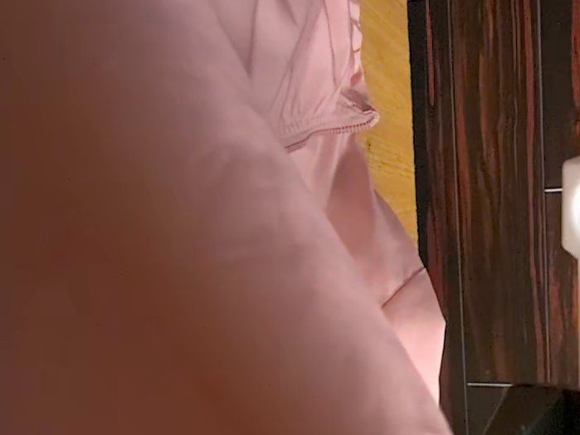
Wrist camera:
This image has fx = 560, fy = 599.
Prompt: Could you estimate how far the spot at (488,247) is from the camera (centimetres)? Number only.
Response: 66.3

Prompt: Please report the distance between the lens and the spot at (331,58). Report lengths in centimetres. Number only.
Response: 38.4

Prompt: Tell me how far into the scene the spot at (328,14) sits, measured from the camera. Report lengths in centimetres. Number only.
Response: 37.7

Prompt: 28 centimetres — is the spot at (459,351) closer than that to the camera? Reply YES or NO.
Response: NO

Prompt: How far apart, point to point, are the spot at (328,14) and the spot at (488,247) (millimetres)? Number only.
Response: 381

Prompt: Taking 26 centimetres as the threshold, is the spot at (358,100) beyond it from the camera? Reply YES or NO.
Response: YES

